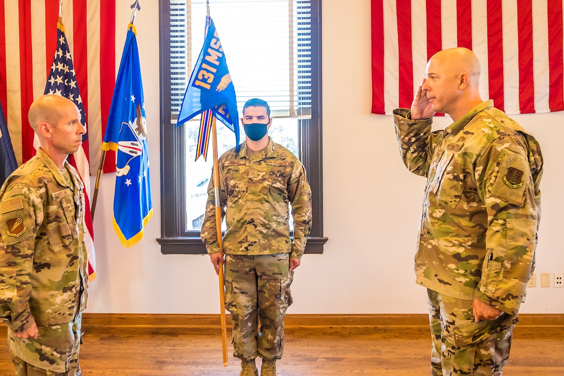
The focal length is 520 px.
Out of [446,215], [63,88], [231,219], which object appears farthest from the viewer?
[63,88]

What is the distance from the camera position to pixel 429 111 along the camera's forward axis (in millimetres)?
2226

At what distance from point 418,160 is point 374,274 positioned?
6.82 ft

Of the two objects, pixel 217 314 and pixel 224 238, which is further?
pixel 217 314

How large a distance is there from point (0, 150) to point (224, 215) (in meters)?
1.94

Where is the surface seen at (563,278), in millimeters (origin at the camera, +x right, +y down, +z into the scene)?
(2184, 705, 4269)

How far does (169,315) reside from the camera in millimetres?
4180

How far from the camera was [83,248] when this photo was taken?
214 centimetres

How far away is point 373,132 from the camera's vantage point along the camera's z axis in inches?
164

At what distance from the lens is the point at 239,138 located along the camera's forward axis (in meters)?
3.48

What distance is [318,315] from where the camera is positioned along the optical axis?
13.8 feet

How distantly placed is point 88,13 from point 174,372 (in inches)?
110

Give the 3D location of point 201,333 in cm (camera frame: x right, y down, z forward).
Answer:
(-63, 113, 411)

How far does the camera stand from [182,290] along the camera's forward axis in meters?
4.20

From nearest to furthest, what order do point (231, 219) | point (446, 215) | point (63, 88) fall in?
point (446, 215)
point (231, 219)
point (63, 88)

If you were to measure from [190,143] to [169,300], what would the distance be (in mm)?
1271

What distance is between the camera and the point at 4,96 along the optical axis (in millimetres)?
4053

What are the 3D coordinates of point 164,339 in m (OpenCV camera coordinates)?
(-0.90, 1.15, 3.98)

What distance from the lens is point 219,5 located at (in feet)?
13.3

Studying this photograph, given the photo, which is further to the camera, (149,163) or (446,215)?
(149,163)

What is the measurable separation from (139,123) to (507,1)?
296 cm

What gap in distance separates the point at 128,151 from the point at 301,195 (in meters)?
1.40

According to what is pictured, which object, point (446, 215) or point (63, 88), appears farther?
point (63, 88)
